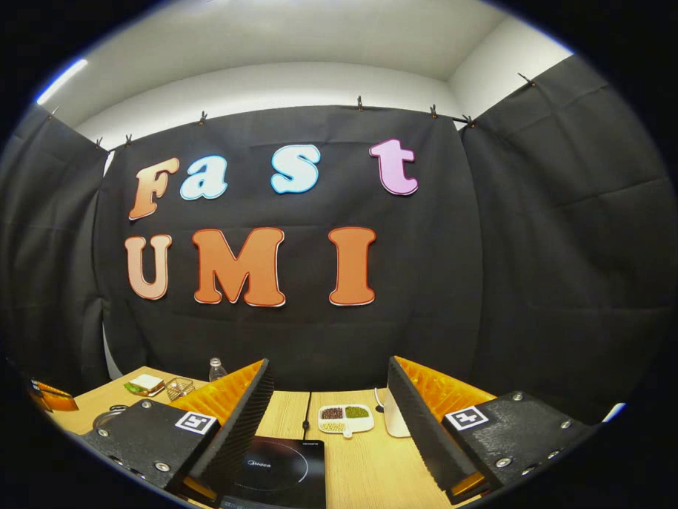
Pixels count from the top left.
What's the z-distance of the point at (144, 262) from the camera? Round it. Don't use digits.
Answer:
Eighty-one centimetres
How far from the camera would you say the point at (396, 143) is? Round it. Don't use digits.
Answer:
One hundred one centimetres
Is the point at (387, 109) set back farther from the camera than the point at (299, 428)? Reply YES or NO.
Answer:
YES
